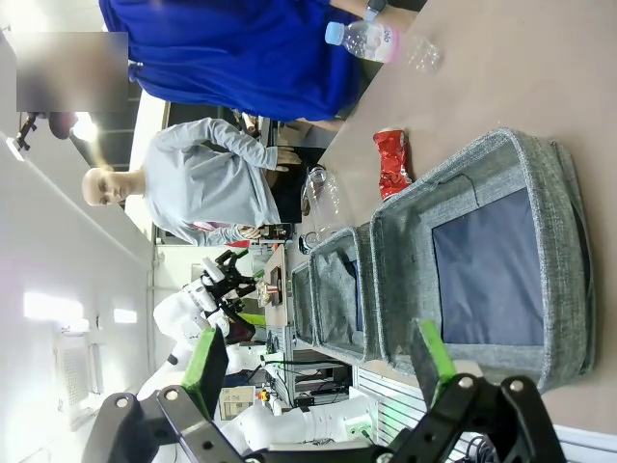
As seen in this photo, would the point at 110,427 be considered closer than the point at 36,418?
Yes

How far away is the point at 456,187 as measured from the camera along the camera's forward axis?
39.1 cm

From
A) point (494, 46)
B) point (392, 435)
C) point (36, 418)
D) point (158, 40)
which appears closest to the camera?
point (494, 46)

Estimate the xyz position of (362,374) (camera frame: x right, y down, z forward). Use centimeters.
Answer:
(17.2, 43.5, 104.8)

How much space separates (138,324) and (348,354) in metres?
4.460

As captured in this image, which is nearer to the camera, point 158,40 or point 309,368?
point 158,40

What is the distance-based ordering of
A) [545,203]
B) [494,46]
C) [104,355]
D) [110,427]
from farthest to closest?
[104,355]
[494,46]
[545,203]
[110,427]

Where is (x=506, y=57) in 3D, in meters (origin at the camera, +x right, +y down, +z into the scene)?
(0.223, -0.204, 0.312)

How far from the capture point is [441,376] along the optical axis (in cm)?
11.1

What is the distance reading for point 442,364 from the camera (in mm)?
117

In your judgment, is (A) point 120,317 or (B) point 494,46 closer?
(B) point 494,46

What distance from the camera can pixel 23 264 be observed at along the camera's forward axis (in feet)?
5.867

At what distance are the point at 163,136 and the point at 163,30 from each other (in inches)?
25.56

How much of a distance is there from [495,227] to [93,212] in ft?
11.771

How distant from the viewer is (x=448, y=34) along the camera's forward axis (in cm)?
40.8

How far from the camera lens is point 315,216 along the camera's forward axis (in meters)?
1.104

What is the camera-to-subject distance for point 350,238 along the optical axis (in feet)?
2.117

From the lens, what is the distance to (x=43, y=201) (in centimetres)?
207.4

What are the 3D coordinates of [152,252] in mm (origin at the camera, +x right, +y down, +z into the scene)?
(-2501, 225, 5219)

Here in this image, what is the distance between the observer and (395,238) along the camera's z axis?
19.61 inches

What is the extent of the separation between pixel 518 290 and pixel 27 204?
267.1 centimetres

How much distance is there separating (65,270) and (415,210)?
2926 millimetres

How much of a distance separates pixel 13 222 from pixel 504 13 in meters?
2.550
